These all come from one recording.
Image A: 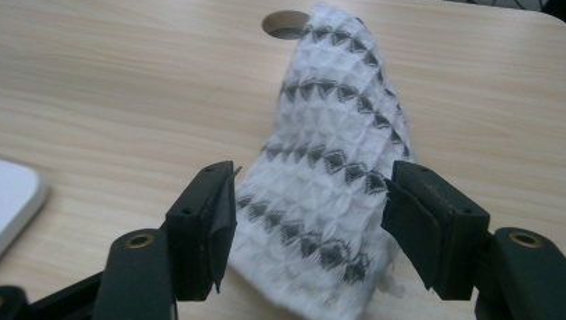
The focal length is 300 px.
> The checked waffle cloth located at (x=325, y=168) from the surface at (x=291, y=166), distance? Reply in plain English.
Close to 17 millimeters.
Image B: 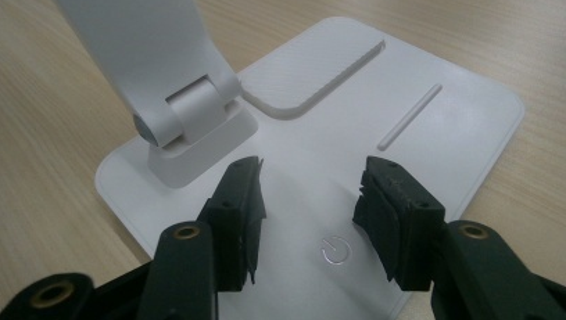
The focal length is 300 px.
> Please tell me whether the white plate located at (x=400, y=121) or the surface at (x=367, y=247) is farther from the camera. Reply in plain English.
Probably the white plate located at (x=400, y=121).
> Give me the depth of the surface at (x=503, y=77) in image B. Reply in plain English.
I'd estimate 178 millimeters.
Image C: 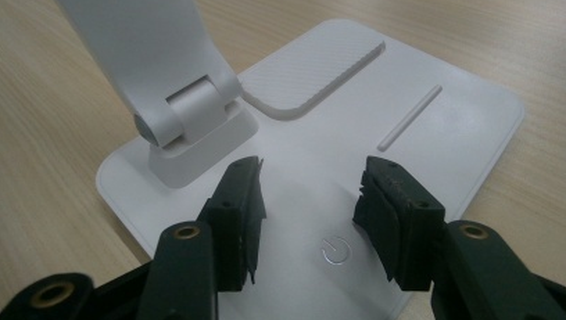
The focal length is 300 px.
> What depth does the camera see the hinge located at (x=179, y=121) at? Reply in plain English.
105 millimeters or so.
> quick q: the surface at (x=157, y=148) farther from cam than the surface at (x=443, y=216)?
yep
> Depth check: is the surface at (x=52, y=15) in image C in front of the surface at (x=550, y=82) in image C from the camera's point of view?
nope
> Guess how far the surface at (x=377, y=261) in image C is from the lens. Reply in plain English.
Looks like 99 millimeters.
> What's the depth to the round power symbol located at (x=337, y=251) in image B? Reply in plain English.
Maybe 101 millimeters.
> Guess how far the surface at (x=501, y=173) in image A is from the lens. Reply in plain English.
178 millimeters.
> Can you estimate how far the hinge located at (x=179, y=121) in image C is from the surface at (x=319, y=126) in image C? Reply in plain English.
About 61 millimeters, straight-line.
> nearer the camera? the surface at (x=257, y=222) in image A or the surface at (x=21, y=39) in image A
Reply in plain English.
Should be the surface at (x=257, y=222) in image A.
